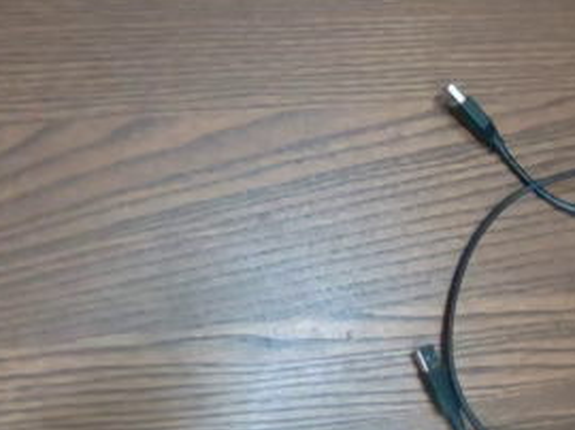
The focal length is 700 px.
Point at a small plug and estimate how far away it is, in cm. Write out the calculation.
Position in the image: (458, 103)
Edges: (445, 89), (494, 139)
Span in the image = sqrt((494 - 445)**2 + (139 - 89)**2) = 70 px
True span ~ 4.1 cm
Depth = focal length * true span / span in the image = 700 * 4.1 / 70 = 41.0 cm
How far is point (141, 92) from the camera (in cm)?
38.4
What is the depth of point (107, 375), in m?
0.360
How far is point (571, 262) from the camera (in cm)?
41.3
